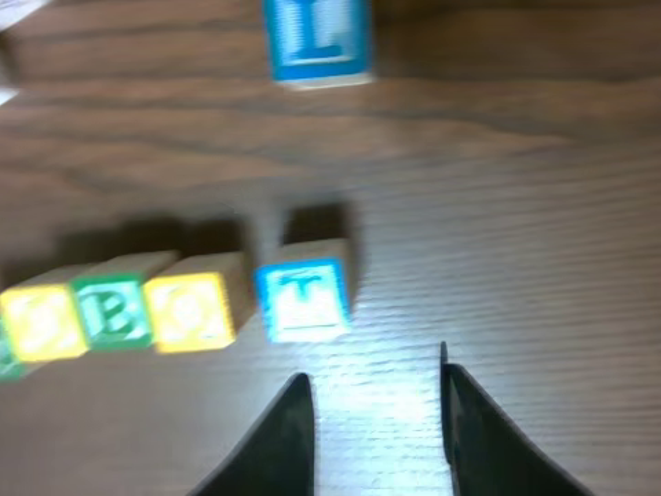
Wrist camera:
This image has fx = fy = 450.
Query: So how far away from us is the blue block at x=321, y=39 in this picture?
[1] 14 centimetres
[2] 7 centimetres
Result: [1]
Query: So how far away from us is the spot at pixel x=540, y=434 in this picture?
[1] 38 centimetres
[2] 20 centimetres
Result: [2]
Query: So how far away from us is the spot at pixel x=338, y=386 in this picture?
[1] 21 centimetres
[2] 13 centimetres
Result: [1]
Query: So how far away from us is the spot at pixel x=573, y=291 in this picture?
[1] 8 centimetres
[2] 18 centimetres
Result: [2]
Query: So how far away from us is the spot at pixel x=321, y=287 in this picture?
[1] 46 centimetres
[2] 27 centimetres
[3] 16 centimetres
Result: [3]
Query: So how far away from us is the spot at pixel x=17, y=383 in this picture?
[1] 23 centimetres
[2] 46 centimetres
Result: [1]
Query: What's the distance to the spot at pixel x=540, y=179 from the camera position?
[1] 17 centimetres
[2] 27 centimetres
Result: [1]
